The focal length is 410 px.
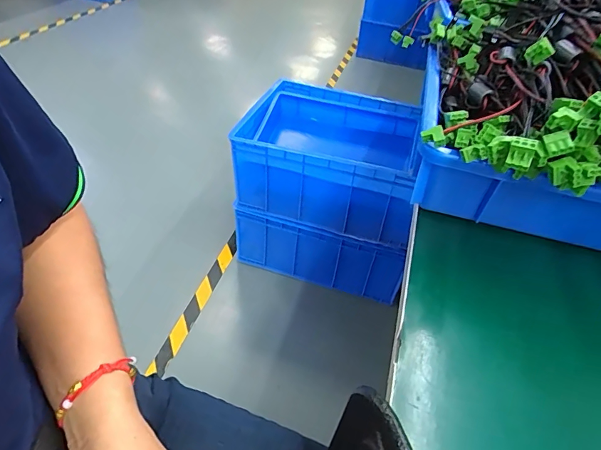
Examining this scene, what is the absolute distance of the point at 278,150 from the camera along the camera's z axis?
0.984 m

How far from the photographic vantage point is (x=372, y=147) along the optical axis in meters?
1.188

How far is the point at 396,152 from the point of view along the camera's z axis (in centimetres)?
114.3

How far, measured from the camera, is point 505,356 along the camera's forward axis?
46.6 centimetres

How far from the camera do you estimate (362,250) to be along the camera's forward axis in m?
1.106

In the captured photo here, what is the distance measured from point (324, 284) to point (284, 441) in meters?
0.825

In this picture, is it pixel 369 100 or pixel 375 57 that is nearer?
pixel 369 100

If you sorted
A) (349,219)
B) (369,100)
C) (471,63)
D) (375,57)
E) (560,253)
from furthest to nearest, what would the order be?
(375,57) > (369,100) > (349,219) > (471,63) > (560,253)

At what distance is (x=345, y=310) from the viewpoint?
46.52 inches

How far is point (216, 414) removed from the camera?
423 millimetres

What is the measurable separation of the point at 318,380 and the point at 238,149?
2.061 ft

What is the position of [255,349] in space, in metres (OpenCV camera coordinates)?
(-0.126, 0.347, 1.139)

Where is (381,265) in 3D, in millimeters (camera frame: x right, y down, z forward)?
(221, 112, 1120)

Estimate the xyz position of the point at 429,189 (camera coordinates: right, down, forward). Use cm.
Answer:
(12.4, -3.4, 39.3)

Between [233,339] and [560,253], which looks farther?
[233,339]

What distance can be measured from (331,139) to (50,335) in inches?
38.78

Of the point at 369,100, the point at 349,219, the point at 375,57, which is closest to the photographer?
the point at 349,219

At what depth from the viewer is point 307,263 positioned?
3.976 feet

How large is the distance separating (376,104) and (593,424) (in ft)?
3.149

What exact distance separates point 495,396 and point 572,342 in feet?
0.359

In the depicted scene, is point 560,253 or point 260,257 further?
point 260,257

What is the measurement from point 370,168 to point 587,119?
0.676 metres

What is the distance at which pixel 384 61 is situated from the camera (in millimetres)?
2576
